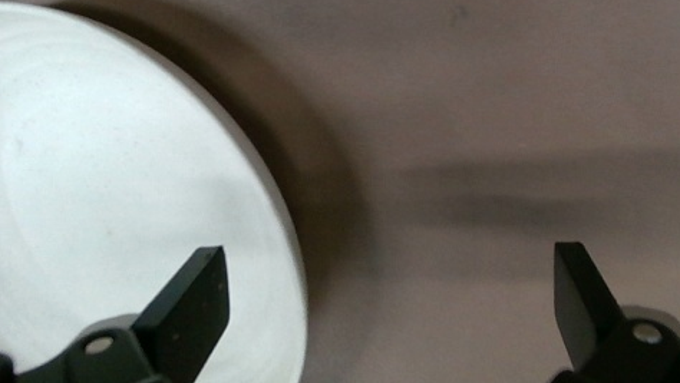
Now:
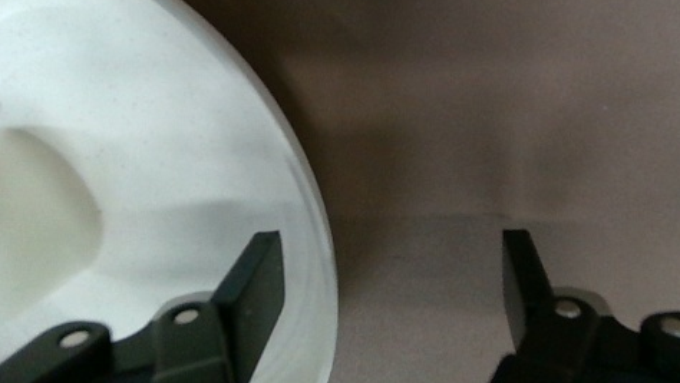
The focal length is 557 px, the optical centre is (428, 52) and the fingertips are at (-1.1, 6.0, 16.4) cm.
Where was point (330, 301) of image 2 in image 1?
[302, 306]
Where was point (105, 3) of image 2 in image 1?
[105, 57]
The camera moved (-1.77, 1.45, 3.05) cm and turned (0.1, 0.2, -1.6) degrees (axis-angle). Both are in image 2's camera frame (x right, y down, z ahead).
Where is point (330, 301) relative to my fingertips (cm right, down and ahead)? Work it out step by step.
In image 1: (302, 306)
Lens distortion: small
With the camera's turn undone = (302, 306) rotated by (-0.1, -0.2, 1.6) degrees = (293, 304)
Shift in x = 293 - 330 = -37 px
Pixels from centre = 293 - 428 = -135 px
Depth = (focal length * move right - pixels from centre * move ahead) / shift = (557 * (-1.77) - (-135) * 3.05) / (-37) = (-985.89 - (-411.75)) / (-37) = -574.14 / (-37) = 15.5 cm
Right of the camera = (x - centre x) * depth / focal length = (330 - 428) * 15.5 / 557 = -2.7 cm
Down from the camera = (y - centre y) * depth / focal length = (301 - 52) * 15.5 / 557 = 6.9 cm
From the fingertips = (right, down, depth) - fingertips = (-2.7, 6.9, 15.5) - (-1.1, 6.0, 16.4) = (-1.6, 0.9, -0.9) cm
Between the fingers? yes
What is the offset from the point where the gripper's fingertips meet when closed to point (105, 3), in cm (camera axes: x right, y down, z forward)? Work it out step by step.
In image 1: (105, 57)
Lens distortion: small
With the camera's turn undone = (105, 57) rotated by (-0.1, -0.2, 1.6) degrees = (102, 49)
Shift in y = 49 - 3 = 46 px
Pixels from centre = 49 - 52 = -3 px
Depth = (focal length * move down - pixels from centre * move ahead) / shift = (557 * 1.45 - (-3) * 3.05) / 46 = (807.65 - (-9.15)) / 46 = 816.8 / 46 = 17.8 cm
Right of the camera = (x - centre x) * depth / focal length = (105 - 428) * 17.8 / 557 = -10.3 cm
Down from the camera = (y - centre y) * depth / focal length = (3 - 52) * 17.8 / 557 = -1.6 cm
From the fingertips = (right, down, depth) - fingertips = (-10.3, -1.6, 17.8) - (-1.1, 6.0, 16.4) = (-9.2, -7.6, 1.4) cm
Between the fingers? no
